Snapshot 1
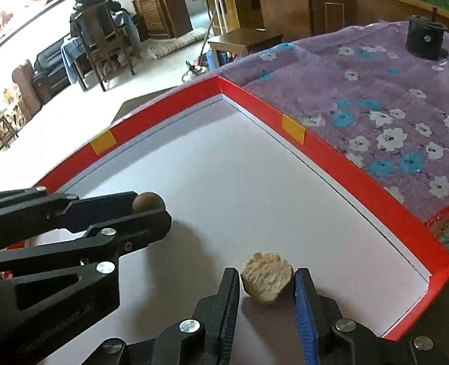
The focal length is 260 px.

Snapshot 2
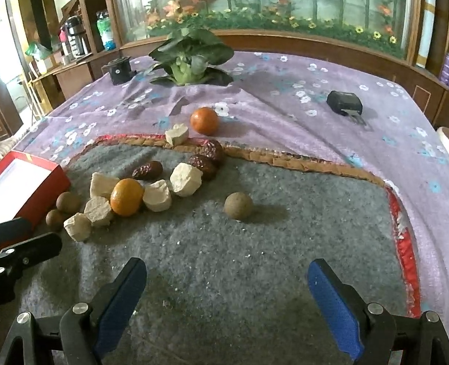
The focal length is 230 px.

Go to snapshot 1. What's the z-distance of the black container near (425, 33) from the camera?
24.5 centimeters
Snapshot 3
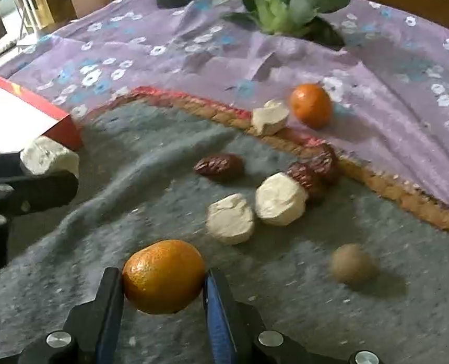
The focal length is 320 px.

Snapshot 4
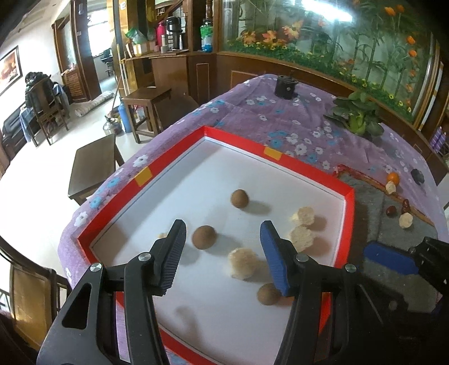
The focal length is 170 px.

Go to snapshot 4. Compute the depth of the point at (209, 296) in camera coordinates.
13.8 centimeters
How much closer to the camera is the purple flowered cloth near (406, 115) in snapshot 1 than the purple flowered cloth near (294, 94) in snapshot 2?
16.2 centimeters
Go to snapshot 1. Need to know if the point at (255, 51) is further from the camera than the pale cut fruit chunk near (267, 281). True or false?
true
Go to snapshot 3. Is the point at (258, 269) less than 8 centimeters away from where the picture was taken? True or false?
false
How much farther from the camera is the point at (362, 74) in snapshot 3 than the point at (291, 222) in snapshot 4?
10.4 centimeters
